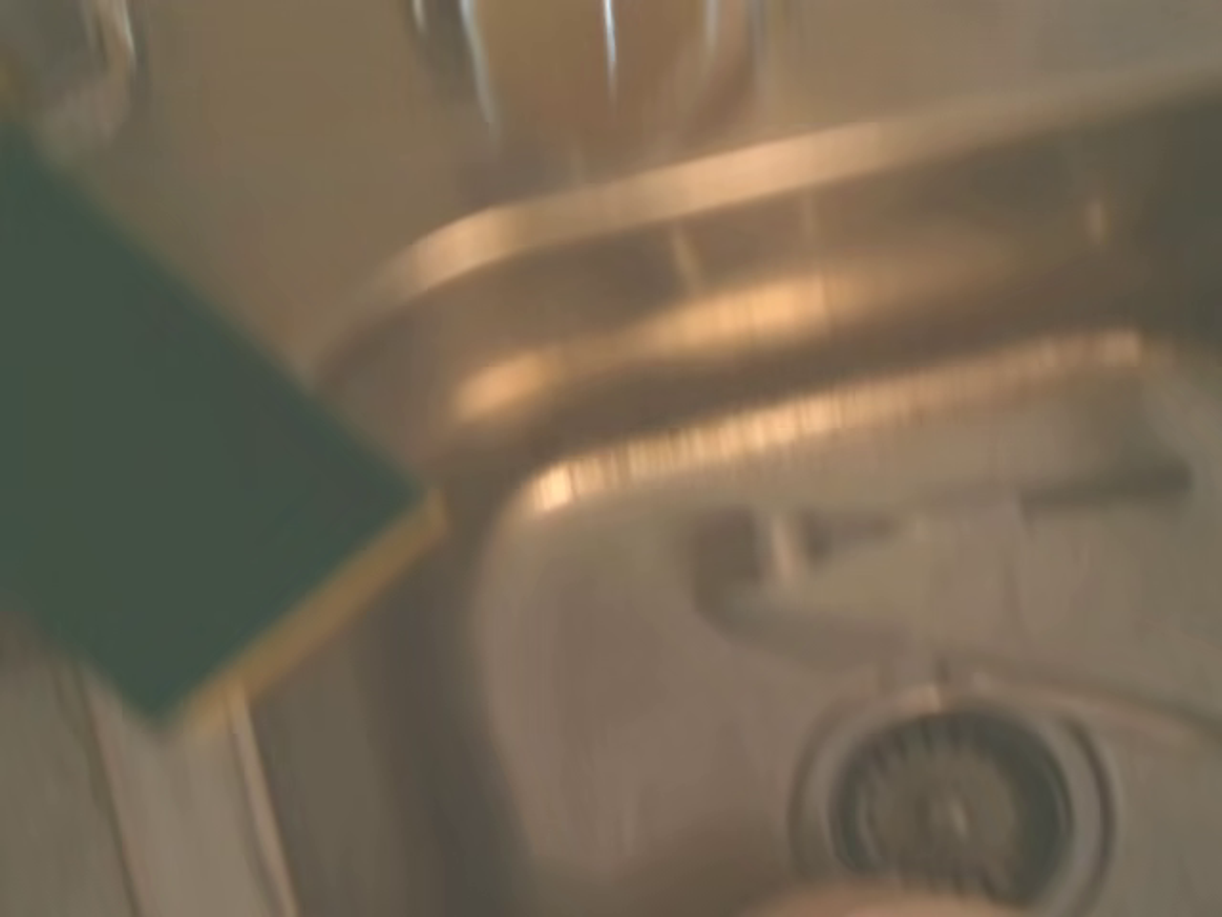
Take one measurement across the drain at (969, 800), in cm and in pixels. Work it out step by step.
Actual size ≈ 12.1 cm
Opposite edges: (803, 770), (1106, 826)
Size in the image = √((1106 - 803)² + (826 - 770)²) = 308 px
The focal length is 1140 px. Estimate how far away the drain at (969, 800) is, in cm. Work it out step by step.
Depth = focal length × actual size / size in the image = 1140 × 12.1 / 308 = 44.8 cm
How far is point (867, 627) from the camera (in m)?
0.452
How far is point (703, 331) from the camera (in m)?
0.457
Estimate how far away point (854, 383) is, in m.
0.462
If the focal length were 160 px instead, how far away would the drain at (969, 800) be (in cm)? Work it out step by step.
Depth = focal length × actual size / size in the image = 160 × 12.1 / 308 = 6.3 cm
